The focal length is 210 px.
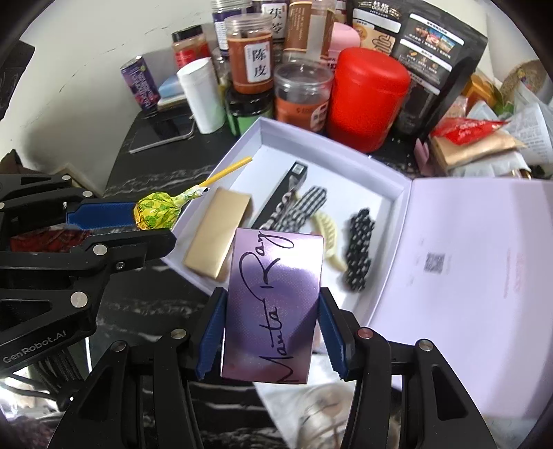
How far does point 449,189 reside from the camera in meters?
0.17

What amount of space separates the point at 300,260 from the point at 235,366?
0.07 meters

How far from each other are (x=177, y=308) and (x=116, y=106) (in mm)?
530

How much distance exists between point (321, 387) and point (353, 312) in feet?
0.32

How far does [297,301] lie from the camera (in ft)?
0.35

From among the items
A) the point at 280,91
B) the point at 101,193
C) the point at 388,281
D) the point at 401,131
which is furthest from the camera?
the point at 101,193

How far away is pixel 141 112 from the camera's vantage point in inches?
15.18

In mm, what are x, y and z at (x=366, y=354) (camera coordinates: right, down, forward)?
(34, 43, 62)

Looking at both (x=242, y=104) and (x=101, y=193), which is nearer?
(x=242, y=104)

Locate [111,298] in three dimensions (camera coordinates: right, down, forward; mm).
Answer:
(-242, 95, 241)

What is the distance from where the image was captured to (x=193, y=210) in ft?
0.75

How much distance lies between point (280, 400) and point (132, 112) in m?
0.67

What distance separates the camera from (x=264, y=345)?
0.10m

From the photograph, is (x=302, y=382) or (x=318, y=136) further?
(x=318, y=136)

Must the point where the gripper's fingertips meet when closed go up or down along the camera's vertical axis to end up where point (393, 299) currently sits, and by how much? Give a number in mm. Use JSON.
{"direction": "down", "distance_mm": 21}

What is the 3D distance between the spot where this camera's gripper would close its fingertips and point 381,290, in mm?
114

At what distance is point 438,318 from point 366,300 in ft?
0.29

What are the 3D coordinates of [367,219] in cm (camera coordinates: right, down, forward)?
(11.5, -1.9, 23.8)

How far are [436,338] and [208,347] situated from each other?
0.530 feet

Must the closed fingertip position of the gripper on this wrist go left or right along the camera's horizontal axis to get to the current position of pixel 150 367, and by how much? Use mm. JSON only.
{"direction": "left", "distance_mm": 46}

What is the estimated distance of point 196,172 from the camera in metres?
0.30

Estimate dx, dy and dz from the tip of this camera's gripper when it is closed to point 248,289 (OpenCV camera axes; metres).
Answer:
(-0.014, -0.008, -0.021)

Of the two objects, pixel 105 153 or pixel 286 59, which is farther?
pixel 105 153

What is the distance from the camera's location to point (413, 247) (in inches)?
6.88

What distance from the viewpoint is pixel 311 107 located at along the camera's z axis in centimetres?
24.8

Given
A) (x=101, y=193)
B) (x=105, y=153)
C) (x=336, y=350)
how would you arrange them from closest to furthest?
(x=336, y=350)
(x=105, y=153)
(x=101, y=193)

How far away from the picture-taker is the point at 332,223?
241 millimetres
